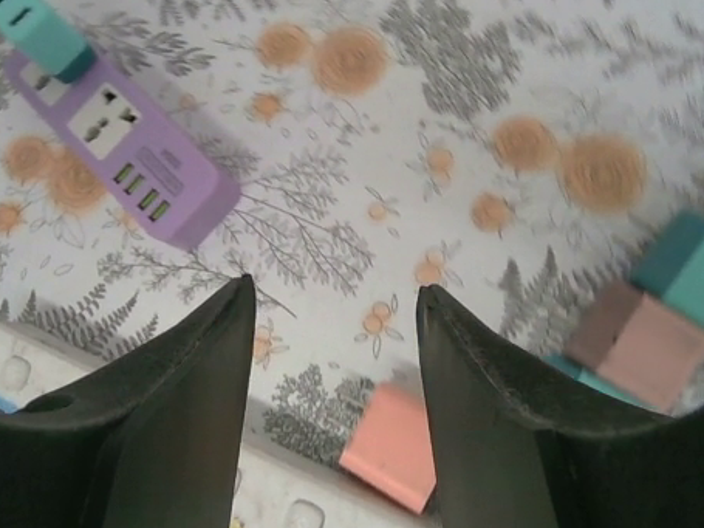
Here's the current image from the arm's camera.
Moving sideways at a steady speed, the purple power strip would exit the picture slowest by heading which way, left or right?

Right.

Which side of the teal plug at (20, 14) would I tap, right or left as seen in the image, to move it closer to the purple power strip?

Left.

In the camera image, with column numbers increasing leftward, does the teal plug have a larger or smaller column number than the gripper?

Larger.

